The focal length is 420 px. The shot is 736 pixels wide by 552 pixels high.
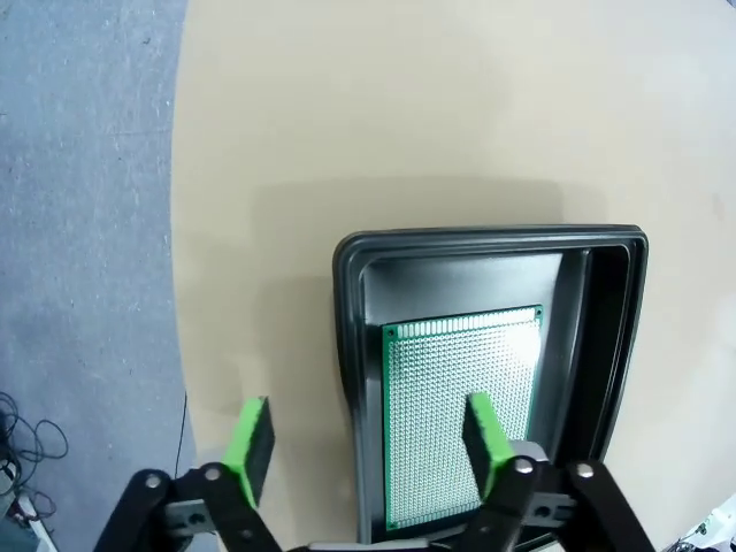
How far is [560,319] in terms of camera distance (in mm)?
190

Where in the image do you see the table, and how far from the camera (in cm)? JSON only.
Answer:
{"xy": [460, 102], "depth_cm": 15.6}

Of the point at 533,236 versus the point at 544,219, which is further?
the point at 544,219

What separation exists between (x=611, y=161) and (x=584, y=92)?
3.8cm

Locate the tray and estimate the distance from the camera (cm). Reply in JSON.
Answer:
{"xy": [349, 335], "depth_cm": 13.2}

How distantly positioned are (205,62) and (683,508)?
1.870 feet

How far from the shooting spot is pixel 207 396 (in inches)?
6.21

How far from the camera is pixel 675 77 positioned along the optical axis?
18.3cm

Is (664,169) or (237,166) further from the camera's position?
(664,169)

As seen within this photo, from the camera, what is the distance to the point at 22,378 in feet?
2.979

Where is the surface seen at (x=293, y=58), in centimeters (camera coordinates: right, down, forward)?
(-2.8, -8.3, 13.6)

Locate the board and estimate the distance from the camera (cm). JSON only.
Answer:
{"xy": [449, 426], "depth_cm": 18.8}

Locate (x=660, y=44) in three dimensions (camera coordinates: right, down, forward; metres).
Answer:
(0.177, -0.144, 0.176)

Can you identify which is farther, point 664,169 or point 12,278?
point 12,278

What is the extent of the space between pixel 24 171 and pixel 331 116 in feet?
3.714

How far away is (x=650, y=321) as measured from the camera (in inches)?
8.45

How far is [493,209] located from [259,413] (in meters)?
0.123

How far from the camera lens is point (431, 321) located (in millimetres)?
171

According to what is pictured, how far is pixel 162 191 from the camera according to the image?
0.917 metres

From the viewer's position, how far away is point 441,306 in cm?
17.2
